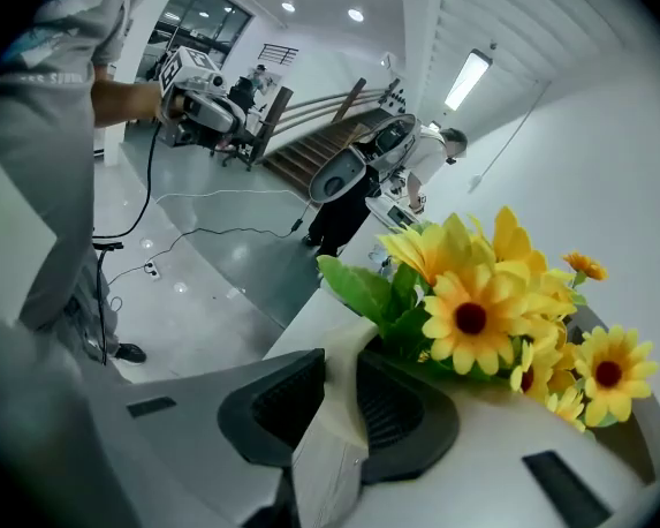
- camera-to-spot at pixel column 331, row 304 distance: 62.4 cm.
- camera depth of the spot at pixel column 289, row 173: 237.3 cm.
- more distant: the spot at pixel column 381, row 228 or the spot at pixel column 303, row 382: The spot at pixel column 381, row 228.
- more distant: the spot at pixel column 278, row 146 or the spot at pixel column 387, row 212: The spot at pixel column 278, row 146.
- true distance the spot at pixel column 278, row 146 to the spot at pixel column 303, row 382: 328.7 cm.
- the spot at pixel column 291, row 346 z distance from camera: 45.4 cm.
